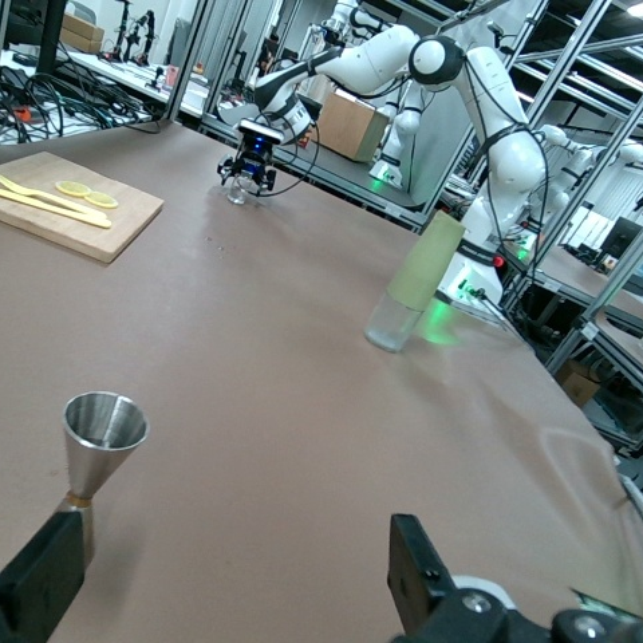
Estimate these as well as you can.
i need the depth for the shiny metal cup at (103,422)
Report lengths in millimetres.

307 millimetres

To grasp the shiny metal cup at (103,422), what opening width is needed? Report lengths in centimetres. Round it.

5 centimetres

